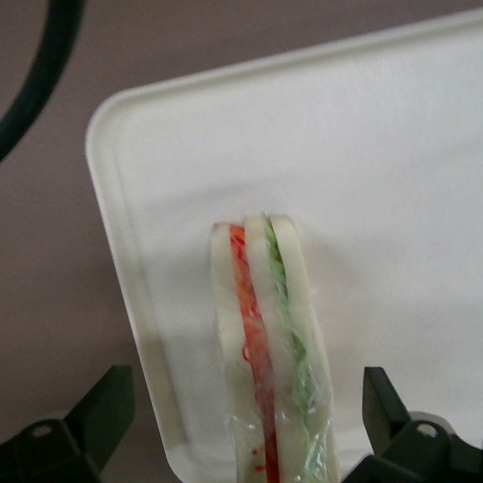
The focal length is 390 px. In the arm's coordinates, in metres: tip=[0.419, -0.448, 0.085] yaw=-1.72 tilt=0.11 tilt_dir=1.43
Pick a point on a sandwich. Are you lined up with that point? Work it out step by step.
Sandwich: pixel (269, 343)
Going straight down, the gripper lands at: (256, 357)
Offset right in the image ≈ 0.005 m
Offset up in the image ≈ 0.006 m
Image right, in the arm's axes = (cos(yaw), sin(yaw)) = (cos(-1.72), sin(-1.72)) = (-0.149, -0.989)
Image up, in the arm's axes = (-sin(yaw), cos(yaw)) = (0.989, -0.149)
Move = offset right · image right + offset up · image up = 0.005 · (-0.149, -0.989) + 0.006 · (0.989, -0.149) = (0.005, -0.006) m
Target = tip + move = (0.419, -0.448) + (0.005, -0.006) = (0.424, -0.454) m
Length of the move = √(0.005² + (-0.006)²) = 0.008 m
Lined up (within 0.02 m)? 0.008 < 0.02, so yes
